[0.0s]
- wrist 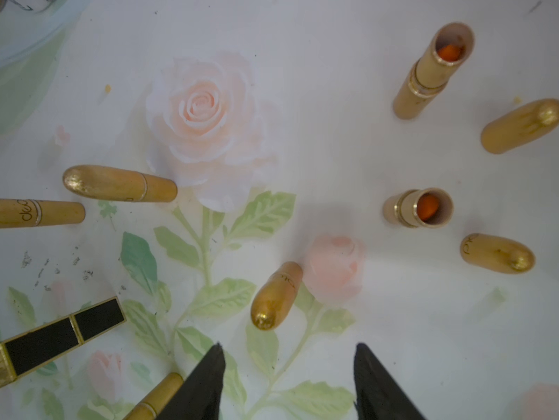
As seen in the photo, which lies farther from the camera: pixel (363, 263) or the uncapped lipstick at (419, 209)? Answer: pixel (363, 263)
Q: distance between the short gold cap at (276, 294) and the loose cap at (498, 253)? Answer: 11.9cm
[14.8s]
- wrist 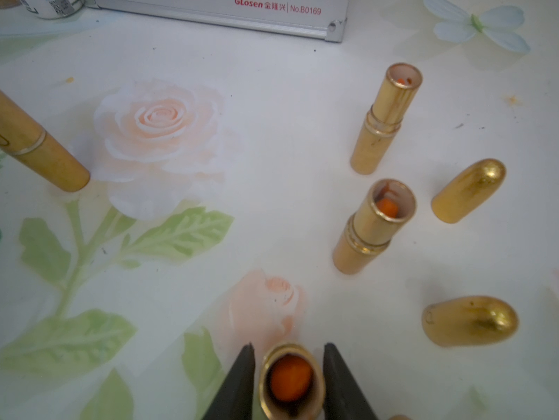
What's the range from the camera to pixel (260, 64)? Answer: 20.6cm
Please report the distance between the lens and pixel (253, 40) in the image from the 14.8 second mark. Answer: 22.2cm
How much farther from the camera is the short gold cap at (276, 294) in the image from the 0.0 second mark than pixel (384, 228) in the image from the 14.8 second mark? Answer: 3.3cm
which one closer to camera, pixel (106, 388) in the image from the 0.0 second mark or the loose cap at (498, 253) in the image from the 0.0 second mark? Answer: the loose cap at (498, 253) in the image from the 0.0 second mark
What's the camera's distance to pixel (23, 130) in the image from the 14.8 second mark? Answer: 11.9cm
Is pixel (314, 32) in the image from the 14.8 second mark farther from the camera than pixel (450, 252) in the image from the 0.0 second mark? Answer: yes
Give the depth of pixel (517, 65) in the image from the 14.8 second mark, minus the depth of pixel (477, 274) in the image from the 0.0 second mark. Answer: 6.0cm
